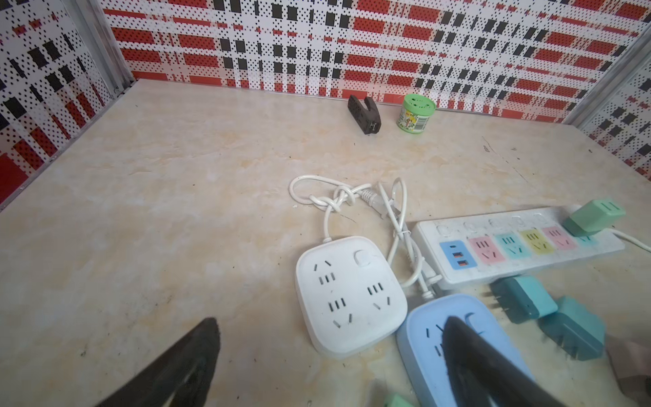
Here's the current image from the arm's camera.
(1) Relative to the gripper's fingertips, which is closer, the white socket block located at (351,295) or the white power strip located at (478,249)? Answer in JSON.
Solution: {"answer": "white socket block"}
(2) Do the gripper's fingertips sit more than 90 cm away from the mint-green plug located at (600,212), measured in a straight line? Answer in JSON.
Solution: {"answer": false}
